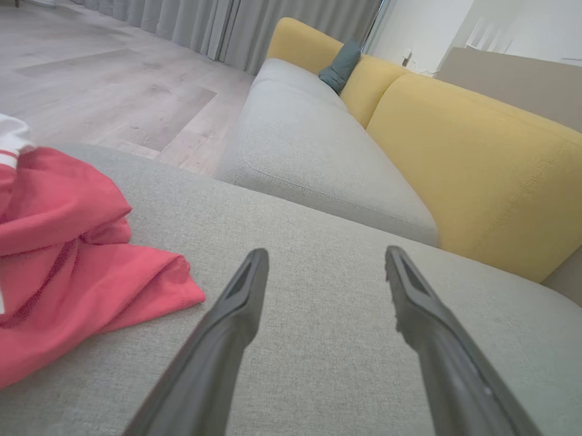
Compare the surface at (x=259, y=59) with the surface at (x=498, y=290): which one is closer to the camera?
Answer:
The surface at (x=498, y=290).
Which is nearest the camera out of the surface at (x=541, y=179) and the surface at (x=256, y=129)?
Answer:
The surface at (x=541, y=179).
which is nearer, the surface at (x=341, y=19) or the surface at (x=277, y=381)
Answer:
The surface at (x=277, y=381).
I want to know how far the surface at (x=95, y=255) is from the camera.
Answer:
0.230 m.
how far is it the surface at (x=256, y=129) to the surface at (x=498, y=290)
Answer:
0.648 m.
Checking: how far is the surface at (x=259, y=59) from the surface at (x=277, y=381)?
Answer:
3.725 m.
